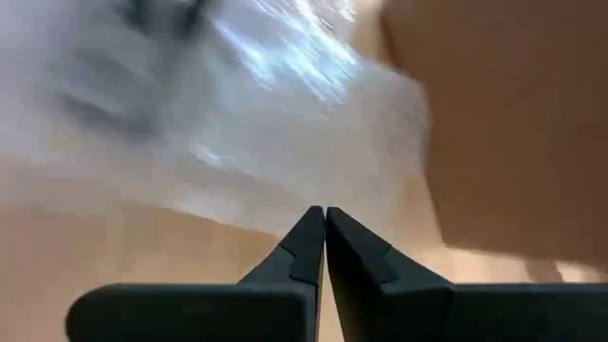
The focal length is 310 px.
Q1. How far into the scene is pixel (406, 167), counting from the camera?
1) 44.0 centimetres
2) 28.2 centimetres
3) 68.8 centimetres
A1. 2)

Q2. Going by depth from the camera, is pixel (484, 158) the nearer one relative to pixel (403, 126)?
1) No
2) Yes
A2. 2)

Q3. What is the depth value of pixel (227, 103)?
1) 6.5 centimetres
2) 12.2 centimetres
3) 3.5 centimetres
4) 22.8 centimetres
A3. 4)

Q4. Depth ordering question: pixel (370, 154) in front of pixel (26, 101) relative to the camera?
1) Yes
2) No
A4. 2)

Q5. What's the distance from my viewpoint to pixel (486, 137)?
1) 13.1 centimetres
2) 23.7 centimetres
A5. 2)

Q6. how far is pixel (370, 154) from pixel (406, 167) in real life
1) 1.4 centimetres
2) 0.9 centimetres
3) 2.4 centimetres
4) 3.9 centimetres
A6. 4)

